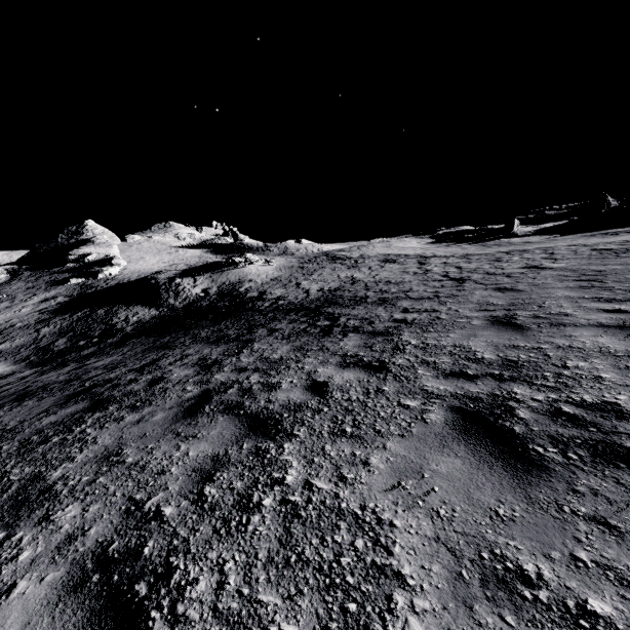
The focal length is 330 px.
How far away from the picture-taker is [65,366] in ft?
45.8

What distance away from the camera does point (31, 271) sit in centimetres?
5551

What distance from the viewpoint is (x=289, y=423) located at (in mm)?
3921

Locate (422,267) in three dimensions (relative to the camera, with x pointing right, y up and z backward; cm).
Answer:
(712, 315, -2179)

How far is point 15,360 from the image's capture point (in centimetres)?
1991

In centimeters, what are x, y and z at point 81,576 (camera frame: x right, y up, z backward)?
(-161, -180, -225)

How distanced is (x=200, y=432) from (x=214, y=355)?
465cm

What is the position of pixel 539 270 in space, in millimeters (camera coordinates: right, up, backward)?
(8653, 1713, -12636)

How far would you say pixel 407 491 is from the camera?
8.12 feet

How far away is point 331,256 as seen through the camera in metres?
41.2

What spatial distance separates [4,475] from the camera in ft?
13.2

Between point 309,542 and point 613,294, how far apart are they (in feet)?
28.7

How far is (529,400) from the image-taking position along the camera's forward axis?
11.4 feet

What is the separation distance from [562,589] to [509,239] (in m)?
51.6

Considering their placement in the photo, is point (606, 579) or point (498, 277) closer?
point (606, 579)

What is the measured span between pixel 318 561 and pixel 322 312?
33.7ft

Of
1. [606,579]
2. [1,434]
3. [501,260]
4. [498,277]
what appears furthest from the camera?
[501,260]

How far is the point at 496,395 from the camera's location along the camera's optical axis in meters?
3.71

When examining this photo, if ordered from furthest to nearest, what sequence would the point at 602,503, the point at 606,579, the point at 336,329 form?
the point at 336,329
the point at 602,503
the point at 606,579

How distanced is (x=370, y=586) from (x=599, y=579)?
1.17 meters

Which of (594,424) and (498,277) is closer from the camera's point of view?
(594,424)

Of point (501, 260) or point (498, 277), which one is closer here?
point (498, 277)

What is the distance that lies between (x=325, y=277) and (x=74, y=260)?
52.7 metres
